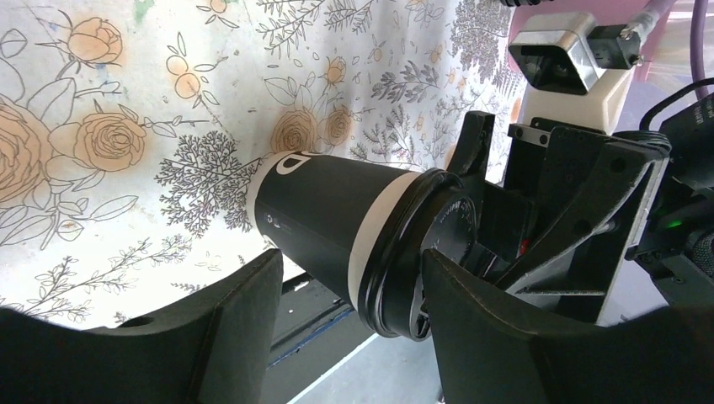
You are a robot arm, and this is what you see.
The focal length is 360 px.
| estimated 3D distance, the surface at (377, 81) to the surface at (158, 306) (cm) | 21.7 |
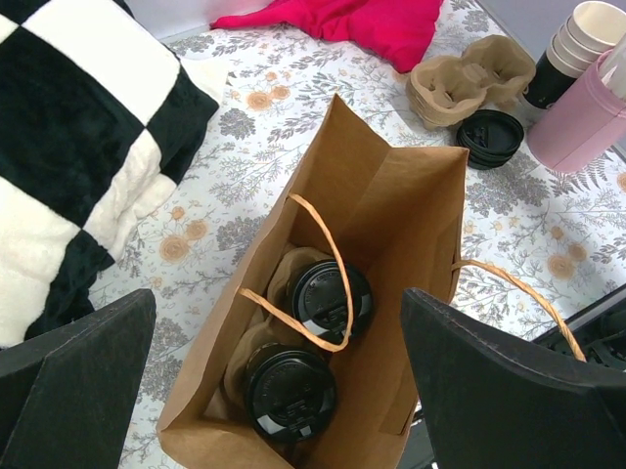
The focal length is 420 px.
| estimated 3D distance, the surface at (527, 192) to the surface at (603, 27) (cm) | 25.1 |
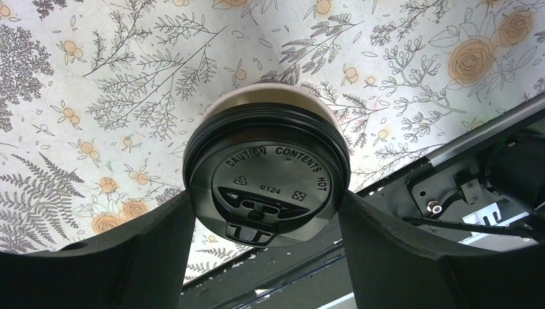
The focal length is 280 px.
| estimated 3D distance, the surface at (99, 295) to the surface at (262, 276) (cm) | 30.7 |
